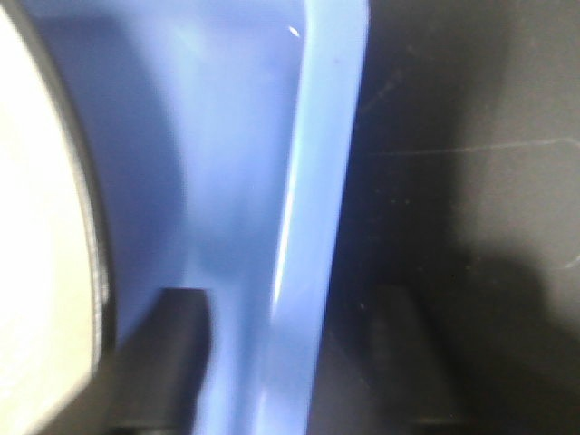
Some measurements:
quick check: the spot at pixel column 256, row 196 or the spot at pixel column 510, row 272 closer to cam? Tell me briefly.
The spot at pixel column 510, row 272, I think.

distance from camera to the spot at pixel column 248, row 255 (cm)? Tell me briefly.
Its depth is about 14.4 centimetres.

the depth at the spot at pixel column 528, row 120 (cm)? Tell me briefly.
That's 10.9 centimetres.

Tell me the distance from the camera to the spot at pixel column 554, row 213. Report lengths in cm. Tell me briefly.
About 10.8 centimetres from the camera.

